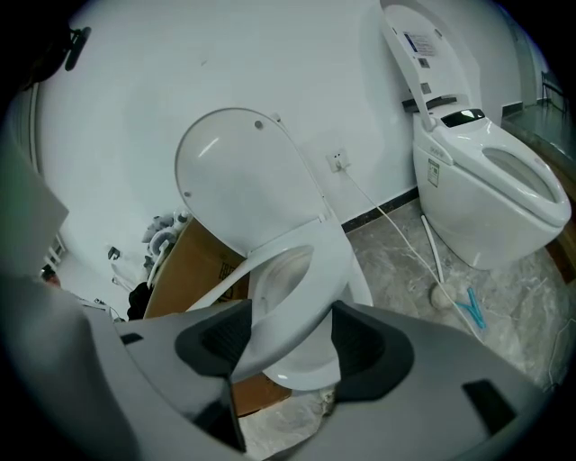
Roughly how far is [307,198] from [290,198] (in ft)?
0.15

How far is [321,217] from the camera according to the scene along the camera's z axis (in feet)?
1.29

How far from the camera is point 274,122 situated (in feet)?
0.79

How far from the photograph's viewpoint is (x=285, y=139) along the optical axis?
0.26 meters

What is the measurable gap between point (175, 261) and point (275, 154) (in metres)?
0.43

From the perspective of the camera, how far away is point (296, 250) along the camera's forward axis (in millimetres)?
396

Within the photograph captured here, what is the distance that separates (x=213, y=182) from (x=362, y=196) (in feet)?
2.19

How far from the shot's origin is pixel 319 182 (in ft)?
1.93

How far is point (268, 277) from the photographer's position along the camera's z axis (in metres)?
0.44

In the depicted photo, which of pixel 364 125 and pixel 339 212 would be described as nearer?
pixel 364 125

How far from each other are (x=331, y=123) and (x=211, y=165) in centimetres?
44.7

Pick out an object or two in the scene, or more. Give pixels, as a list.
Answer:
- bowl (301, 366)

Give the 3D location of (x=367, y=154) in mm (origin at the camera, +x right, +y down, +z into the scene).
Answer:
(342, -345, 501)

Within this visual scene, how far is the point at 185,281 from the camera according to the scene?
354 millimetres

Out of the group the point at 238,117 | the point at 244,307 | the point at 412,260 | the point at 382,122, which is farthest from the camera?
the point at 412,260

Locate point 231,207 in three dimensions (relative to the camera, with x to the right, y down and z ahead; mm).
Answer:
(-167, -73, 371)

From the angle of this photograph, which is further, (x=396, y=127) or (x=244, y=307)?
(x=396, y=127)

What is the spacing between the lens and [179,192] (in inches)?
12.93
